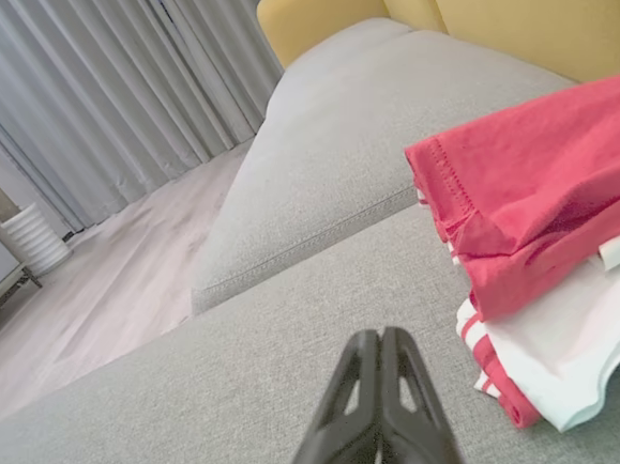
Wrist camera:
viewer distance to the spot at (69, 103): 12.5 feet
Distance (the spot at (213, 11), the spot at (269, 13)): 3.1 feet
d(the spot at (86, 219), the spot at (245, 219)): 12.2 feet
